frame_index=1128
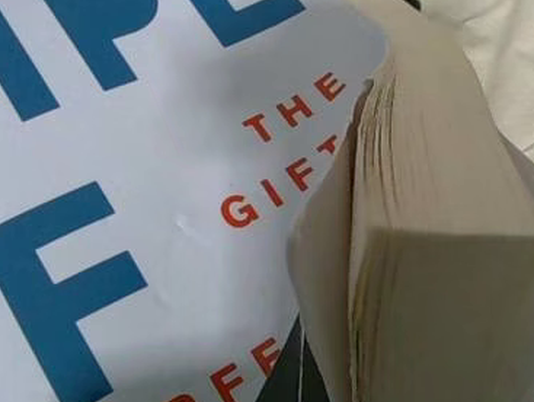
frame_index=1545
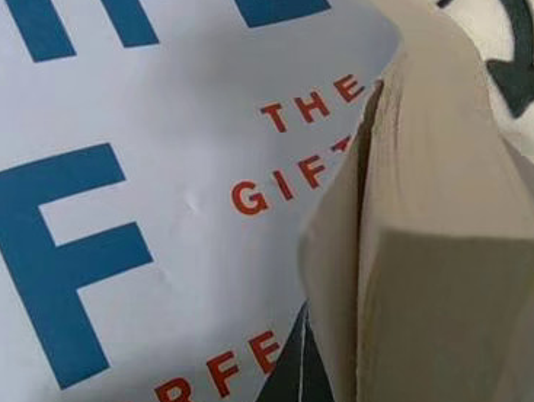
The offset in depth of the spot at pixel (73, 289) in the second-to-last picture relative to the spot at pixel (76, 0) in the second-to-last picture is -3 cm.
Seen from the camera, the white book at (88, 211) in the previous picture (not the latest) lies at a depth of 12 cm.
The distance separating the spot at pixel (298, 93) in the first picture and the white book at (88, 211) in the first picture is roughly 5 cm.
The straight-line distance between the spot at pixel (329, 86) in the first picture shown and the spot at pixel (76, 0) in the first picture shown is 6 cm.
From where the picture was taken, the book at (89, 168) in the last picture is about 12 cm away.
